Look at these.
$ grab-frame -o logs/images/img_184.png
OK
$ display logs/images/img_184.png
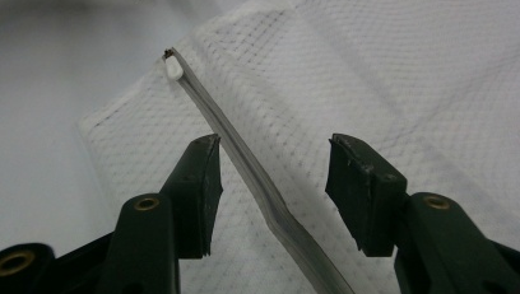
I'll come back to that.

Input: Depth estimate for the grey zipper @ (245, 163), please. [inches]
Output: 6.4 inches.
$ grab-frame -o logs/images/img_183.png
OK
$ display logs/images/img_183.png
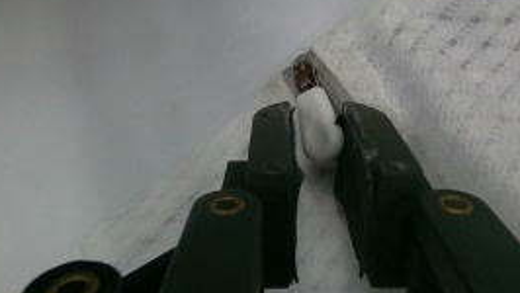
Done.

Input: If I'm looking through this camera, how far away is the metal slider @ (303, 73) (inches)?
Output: 3.8 inches.
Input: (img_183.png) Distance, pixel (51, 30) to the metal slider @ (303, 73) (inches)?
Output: 4.5 inches.
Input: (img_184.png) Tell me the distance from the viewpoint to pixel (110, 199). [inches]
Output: 6.4 inches.
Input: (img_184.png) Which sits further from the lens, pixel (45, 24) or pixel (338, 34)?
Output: Pixel (45, 24).
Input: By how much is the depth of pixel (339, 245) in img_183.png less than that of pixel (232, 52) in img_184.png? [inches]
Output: 3.5 inches.
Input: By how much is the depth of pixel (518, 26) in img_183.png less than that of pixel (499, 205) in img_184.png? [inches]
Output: 1.7 inches.
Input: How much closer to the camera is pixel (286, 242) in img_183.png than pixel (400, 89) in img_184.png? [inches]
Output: 4.0 inches.
